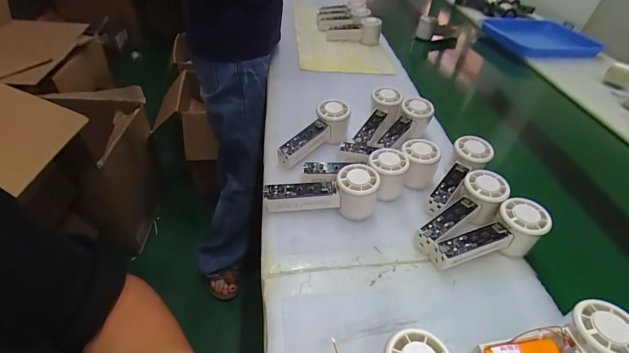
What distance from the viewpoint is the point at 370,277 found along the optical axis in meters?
0.397

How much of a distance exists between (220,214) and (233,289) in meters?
0.277

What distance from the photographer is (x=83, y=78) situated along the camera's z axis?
138.9 cm

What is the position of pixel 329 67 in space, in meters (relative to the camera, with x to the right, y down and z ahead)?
(0.038, -0.272, 0.821)

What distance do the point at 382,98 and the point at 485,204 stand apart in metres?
0.273

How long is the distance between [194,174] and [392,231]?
126.3 centimetres

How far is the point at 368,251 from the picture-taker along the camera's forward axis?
42.6 centimetres

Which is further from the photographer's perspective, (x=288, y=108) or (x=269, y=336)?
(x=288, y=108)

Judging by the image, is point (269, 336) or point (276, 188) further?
point (276, 188)

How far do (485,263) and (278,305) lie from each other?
26.9 centimetres

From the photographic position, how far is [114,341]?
0.908 ft

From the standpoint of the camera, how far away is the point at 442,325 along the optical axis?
14.50 inches

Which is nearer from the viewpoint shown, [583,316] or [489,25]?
[583,316]

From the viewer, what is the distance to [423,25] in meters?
1.063

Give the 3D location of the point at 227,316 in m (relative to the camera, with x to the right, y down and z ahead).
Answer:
(-0.292, 0.472, 1.111)

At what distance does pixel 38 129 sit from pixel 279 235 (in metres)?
0.659

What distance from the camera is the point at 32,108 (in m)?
0.703

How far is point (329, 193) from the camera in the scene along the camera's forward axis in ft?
1.446

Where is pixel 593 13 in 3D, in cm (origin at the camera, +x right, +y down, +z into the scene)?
(129.3, -75.7, 152.8)

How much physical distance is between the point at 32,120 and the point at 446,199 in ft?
2.800

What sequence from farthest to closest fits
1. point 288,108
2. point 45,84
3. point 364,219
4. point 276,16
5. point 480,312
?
point 45,84 > point 288,108 > point 276,16 > point 364,219 > point 480,312

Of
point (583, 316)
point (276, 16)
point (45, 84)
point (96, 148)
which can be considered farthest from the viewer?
point (45, 84)

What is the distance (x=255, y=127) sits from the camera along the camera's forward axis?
32.34 inches
